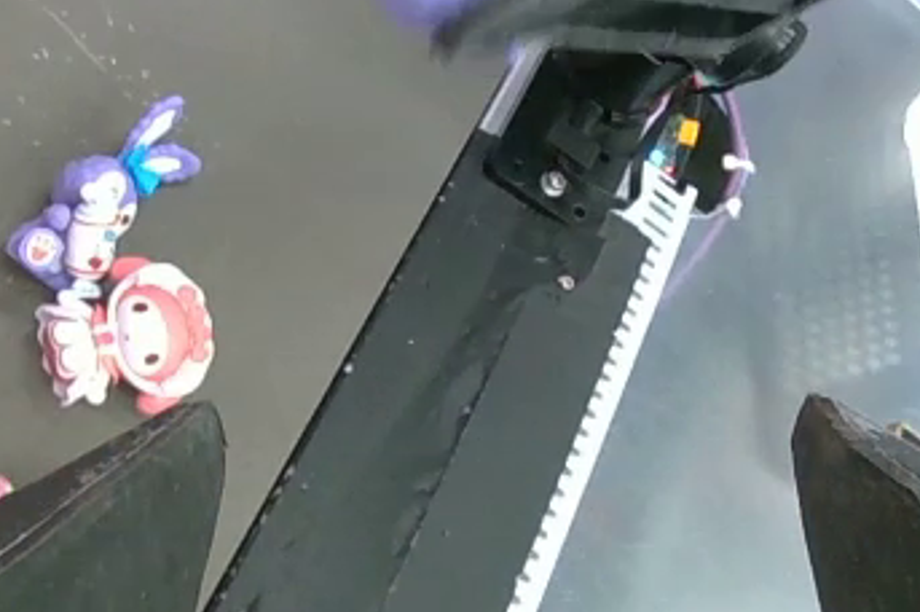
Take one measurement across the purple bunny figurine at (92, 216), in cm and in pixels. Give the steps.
Actual size: about 9.3 cm
Opposite edges: (42, 280), (184, 104)
Size in the image = sqrt((184 - 42)^2 + (280 - 104)^2) = 226 px
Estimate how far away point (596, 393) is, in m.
0.52
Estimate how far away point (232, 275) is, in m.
0.45
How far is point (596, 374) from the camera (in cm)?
52.3
